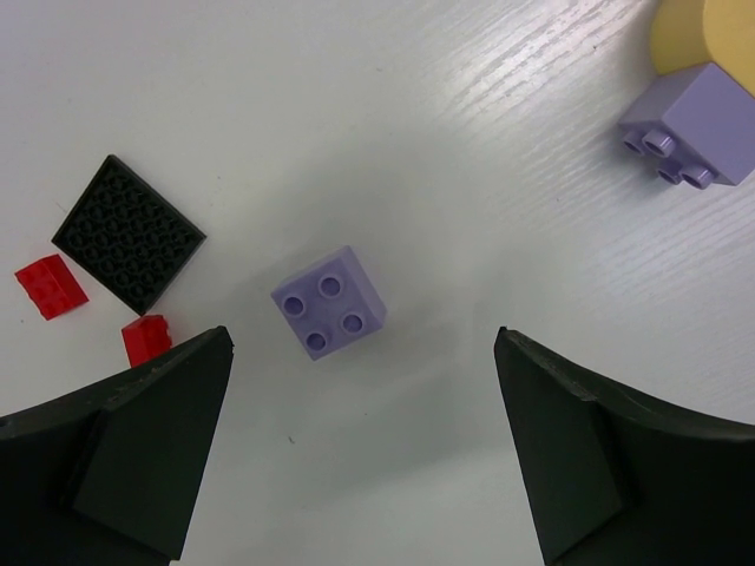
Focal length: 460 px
| depth reading for the purple brick seen at (x=332, y=305) (inches) | 6.7 |
| lateral correction for the purple brick seen at (x=332, y=305) | left |
